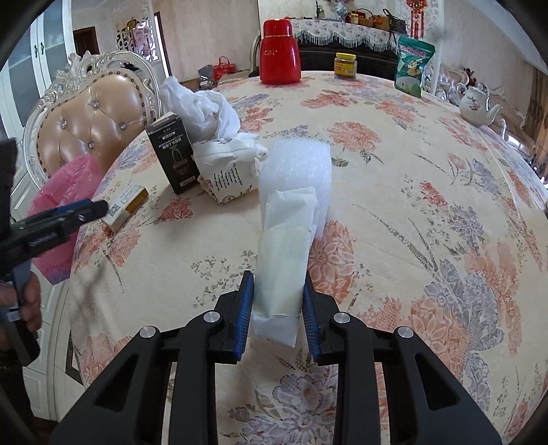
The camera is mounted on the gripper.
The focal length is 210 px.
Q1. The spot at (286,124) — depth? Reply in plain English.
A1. Along the camera's viewing axis, the spot at (286,124) is 34.0 centimeters out.

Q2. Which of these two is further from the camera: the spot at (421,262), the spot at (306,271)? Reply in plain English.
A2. Given the spot at (421,262) and the spot at (306,271), the farther one from the lens is the spot at (421,262).

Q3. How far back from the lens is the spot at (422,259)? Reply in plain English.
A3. The depth of the spot at (422,259) is 15.7 centimeters.

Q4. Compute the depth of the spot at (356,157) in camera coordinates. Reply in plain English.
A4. The depth of the spot at (356,157) is 26.2 centimeters.

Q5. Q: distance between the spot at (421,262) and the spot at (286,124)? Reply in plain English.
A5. The segment joining the spot at (421,262) and the spot at (286,124) has a length of 30.3 centimeters.

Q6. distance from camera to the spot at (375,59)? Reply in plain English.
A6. The camera is separated from the spot at (375,59) by 158.8 centimeters.

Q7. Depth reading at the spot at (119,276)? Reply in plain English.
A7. The camera sees the spot at (119,276) at a depth of 16.3 centimeters.

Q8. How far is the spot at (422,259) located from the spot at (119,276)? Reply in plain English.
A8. The 3D distance between the spot at (422,259) and the spot at (119,276) comes to 28.8 centimeters.

